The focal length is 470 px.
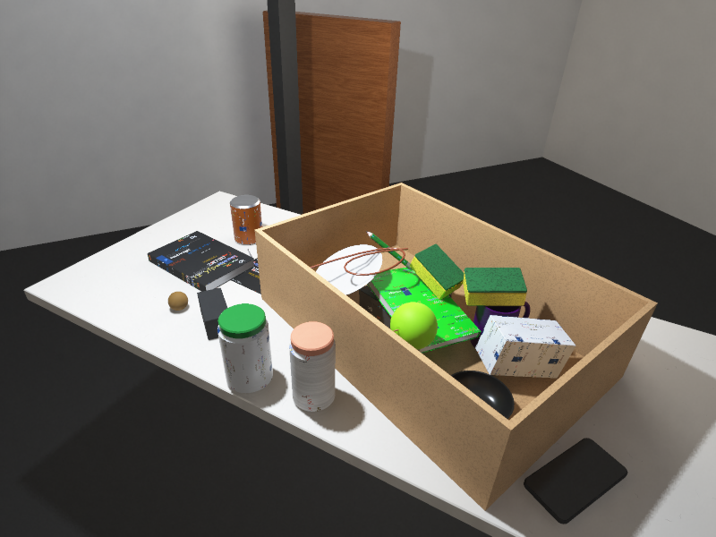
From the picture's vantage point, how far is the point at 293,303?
0.907 metres

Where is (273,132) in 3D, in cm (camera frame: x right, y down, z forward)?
(-49.0, -79.1, 274.5)

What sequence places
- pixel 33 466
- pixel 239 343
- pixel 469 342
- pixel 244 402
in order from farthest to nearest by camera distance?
pixel 33 466 → pixel 469 342 → pixel 244 402 → pixel 239 343

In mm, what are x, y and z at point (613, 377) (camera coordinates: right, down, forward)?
(436, 186, 808)

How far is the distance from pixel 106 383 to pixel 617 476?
1941mm

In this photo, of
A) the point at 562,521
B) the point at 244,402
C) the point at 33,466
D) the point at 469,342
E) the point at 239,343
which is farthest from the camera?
the point at 33,466

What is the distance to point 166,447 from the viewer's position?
173.9 centimetres

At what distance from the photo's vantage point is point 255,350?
29.69 inches

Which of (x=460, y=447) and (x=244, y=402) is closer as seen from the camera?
(x=460, y=447)

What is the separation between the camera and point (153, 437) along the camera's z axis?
177.2cm

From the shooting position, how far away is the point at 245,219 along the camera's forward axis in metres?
1.166

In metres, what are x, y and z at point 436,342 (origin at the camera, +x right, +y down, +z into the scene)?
(0.136, 0.128, 0.824)

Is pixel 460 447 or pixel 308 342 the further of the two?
pixel 308 342

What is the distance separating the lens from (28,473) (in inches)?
64.43

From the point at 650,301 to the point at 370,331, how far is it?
1.520 ft

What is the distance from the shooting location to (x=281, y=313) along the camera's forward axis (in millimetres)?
967

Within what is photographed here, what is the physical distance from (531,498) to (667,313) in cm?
230.5

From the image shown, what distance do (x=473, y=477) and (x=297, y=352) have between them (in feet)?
0.985

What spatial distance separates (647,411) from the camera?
2.618ft

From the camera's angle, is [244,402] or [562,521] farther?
[244,402]

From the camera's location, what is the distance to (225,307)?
921mm

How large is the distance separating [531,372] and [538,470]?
0.176 metres

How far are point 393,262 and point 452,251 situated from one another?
0.153 m
